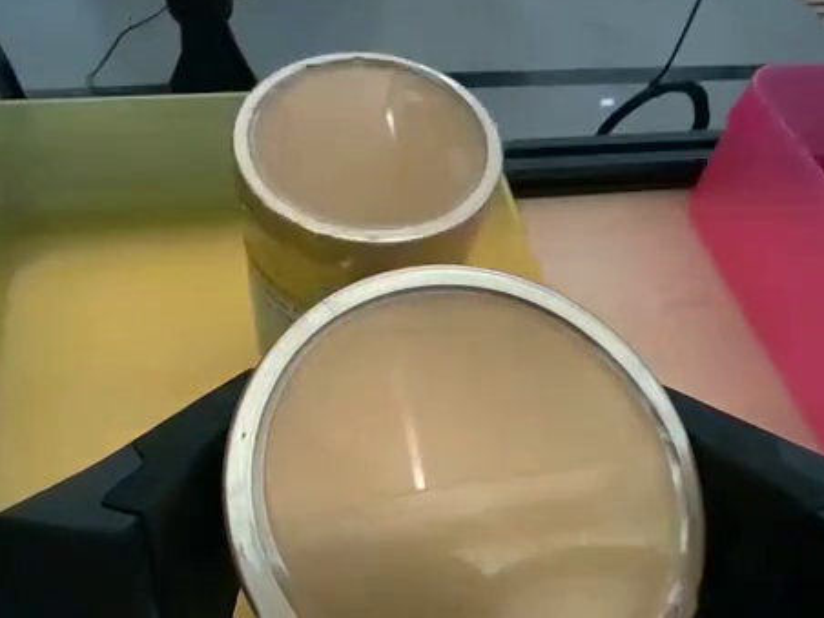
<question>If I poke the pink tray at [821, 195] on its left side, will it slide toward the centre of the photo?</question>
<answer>no</answer>
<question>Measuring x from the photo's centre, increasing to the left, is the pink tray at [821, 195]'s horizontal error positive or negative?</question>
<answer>negative</answer>
